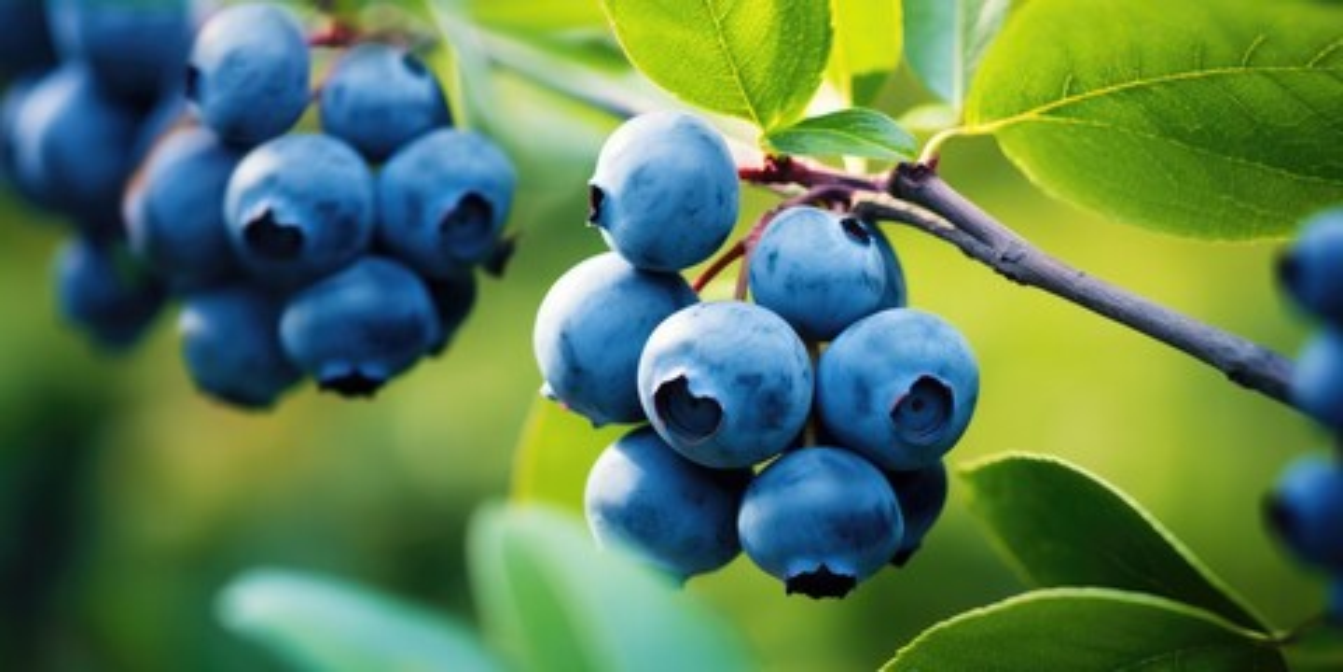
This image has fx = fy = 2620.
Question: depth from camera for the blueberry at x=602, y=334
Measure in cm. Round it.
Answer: 24 cm

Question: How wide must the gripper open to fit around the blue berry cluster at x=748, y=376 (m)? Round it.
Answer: 0.05 m

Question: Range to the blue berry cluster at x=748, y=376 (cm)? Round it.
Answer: 23 cm

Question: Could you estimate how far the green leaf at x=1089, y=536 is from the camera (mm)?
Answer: 253 mm

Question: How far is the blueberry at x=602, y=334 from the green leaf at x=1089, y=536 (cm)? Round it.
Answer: 5 cm

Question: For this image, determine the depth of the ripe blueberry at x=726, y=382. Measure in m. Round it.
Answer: 0.23 m

